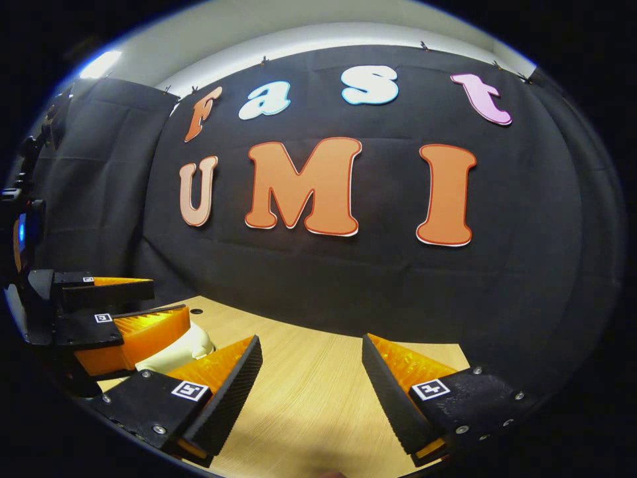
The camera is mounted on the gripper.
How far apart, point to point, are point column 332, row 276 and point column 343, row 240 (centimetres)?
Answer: 12.3 cm.
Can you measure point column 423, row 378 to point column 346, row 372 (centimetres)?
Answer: 47.9 cm.
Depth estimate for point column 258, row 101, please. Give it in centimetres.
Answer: 64.9 cm.
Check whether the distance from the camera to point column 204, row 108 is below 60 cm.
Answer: No.
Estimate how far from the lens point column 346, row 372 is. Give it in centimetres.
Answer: 44.5 cm.
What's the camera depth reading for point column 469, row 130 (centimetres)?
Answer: 42.0 cm.
